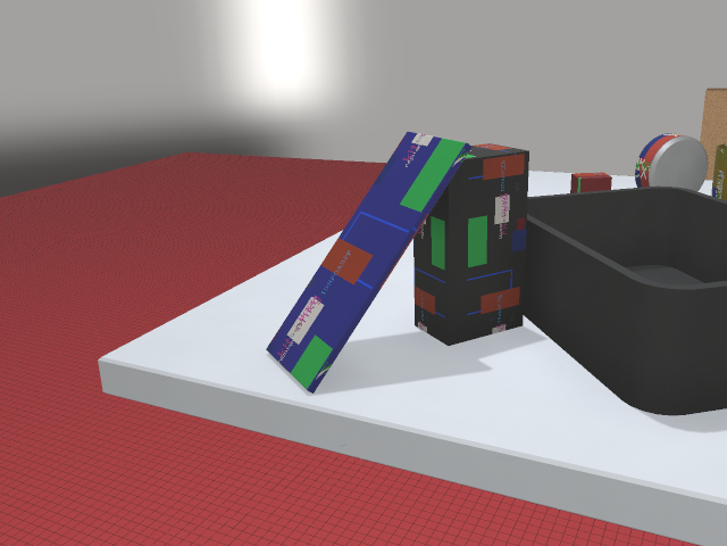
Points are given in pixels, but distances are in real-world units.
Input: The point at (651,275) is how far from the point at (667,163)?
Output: Roughly 11.4 in.
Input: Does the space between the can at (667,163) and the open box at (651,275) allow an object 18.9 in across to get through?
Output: Nope.
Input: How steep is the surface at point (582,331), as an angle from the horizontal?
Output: Roughly 90°.
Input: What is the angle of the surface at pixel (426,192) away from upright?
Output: Roughly 40°.
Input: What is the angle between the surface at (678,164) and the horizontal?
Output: Roughly 90°.
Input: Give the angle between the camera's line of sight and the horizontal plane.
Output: Roughly 19°.
